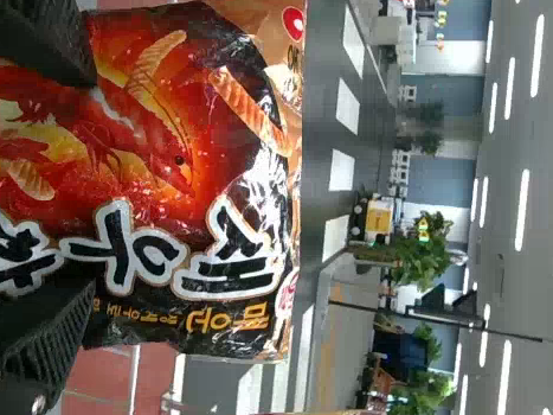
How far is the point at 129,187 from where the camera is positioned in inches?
5.85

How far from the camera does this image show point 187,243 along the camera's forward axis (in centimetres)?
15.4

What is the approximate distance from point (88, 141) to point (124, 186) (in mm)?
19

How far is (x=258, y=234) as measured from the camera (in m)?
0.158

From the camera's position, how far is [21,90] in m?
0.148

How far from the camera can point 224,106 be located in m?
0.148

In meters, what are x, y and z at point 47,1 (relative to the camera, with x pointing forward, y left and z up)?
(0.120, 0.061, 0.055)

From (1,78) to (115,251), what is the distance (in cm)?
6.8

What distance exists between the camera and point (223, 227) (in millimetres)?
155

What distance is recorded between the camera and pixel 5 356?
0.347 feet

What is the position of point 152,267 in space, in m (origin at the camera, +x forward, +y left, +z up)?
(0.154, 0.041, -0.020)

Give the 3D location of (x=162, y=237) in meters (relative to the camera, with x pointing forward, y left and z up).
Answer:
(0.152, 0.037, -0.010)

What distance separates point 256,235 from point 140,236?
0.124ft

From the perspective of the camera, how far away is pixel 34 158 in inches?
5.59

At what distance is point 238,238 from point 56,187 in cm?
6.0

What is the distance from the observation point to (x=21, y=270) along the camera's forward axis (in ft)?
0.479

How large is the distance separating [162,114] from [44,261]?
0.196 feet
